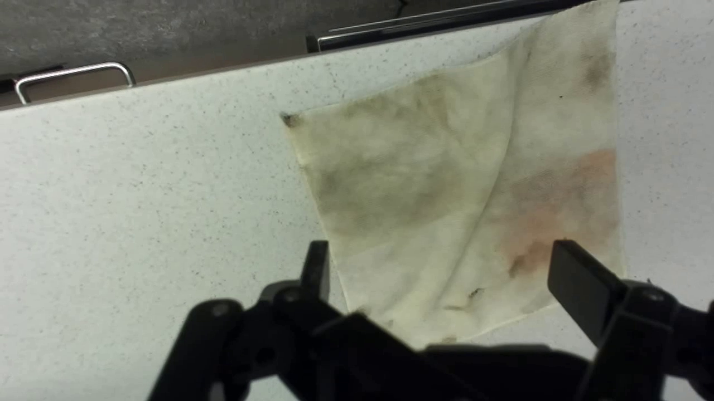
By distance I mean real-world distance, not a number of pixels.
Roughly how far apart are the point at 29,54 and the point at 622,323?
1.430 meters

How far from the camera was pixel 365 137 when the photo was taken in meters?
0.336

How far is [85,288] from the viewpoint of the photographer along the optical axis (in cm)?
37.3

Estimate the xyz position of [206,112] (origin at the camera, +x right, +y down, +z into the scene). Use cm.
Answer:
(-11.8, -6.9, 31.7)

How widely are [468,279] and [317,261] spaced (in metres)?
0.306

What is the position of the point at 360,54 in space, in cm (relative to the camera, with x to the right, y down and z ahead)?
(0.1, -11.2, 31.2)

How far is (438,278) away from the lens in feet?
1.335

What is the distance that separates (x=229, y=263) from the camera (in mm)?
378

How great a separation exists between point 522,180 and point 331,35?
216 millimetres

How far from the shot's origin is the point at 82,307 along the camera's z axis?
0.382 m

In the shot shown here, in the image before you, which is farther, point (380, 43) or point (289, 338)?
point (380, 43)

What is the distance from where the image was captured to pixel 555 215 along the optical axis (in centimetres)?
38.7

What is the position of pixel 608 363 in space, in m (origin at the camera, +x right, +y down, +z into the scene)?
(0.049, 0.032, 0.081)

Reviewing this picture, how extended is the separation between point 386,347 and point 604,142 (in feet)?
1.165

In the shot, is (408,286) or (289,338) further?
(408,286)

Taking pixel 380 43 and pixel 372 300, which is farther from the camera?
pixel 372 300

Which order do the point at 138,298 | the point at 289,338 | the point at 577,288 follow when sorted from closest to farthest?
the point at 289,338
the point at 577,288
the point at 138,298

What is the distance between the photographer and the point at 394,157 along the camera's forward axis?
34.7 cm

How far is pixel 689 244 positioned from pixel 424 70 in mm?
340

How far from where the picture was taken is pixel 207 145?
32.9 centimetres

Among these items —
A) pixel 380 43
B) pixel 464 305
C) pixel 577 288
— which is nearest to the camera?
pixel 577 288

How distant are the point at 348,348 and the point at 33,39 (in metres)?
1.383

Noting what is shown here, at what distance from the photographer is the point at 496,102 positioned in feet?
1.019
